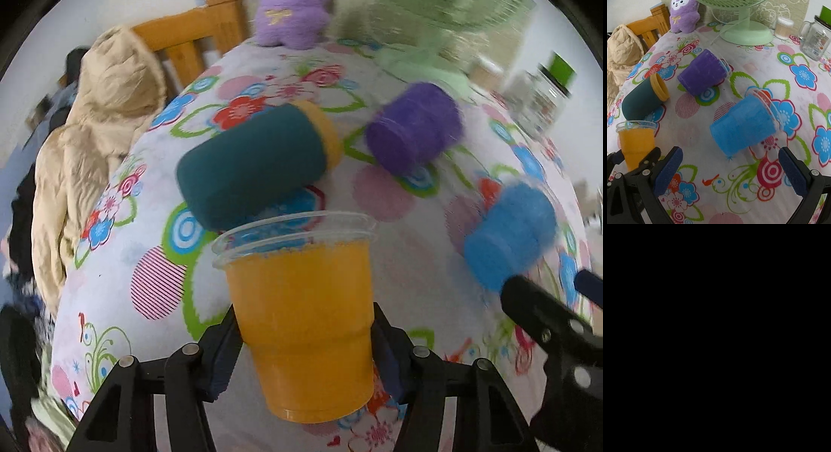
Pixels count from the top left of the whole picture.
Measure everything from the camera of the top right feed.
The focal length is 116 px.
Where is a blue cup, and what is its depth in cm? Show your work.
Location: (742, 124)
Edge pixels: (716, 142), (769, 108)
Size in the image = sqrt((769 - 716)^2 + (142 - 108)^2) = 63 px
Real size: about 7.5 cm
Depth = focal length * real size / size in the image = 116 * 7.5 / 63 = 13.8 cm
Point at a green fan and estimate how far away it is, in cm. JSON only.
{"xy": [746, 33], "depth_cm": 27.7}
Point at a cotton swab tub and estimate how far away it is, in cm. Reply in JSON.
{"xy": [782, 26], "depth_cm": 25.7}
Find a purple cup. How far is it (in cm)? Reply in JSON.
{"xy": [703, 74], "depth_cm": 17.5}
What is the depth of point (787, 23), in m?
0.240
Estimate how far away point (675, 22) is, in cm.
28.7
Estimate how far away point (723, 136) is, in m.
0.136
